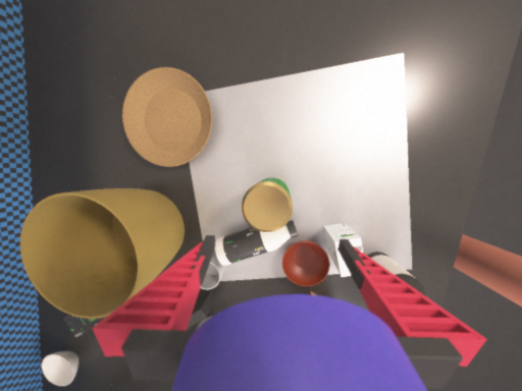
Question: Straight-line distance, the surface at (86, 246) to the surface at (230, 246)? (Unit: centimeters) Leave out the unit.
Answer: 26.8

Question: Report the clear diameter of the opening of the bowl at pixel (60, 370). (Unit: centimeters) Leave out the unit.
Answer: 7.8

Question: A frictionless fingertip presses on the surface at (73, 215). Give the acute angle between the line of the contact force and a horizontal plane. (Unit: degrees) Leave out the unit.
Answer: 3

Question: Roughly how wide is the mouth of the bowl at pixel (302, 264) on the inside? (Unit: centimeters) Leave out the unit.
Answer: 8.0

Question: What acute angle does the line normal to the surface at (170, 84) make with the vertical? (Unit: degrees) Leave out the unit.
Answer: 34

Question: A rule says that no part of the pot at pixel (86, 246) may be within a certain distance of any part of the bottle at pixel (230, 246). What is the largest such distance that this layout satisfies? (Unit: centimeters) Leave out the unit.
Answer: 7.0

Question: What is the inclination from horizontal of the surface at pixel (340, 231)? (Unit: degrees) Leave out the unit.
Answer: 90

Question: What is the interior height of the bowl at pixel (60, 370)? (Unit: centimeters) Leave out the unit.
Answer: 2.5

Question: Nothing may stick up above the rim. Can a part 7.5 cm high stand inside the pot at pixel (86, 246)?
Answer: Yes

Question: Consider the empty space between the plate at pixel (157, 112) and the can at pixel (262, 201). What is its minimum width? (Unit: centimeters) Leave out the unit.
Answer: 11.4

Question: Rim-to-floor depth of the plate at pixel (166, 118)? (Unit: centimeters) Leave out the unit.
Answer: 1.9

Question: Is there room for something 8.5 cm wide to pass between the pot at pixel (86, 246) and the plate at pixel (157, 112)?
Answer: No

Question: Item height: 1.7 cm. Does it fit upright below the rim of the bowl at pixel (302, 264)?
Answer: Yes

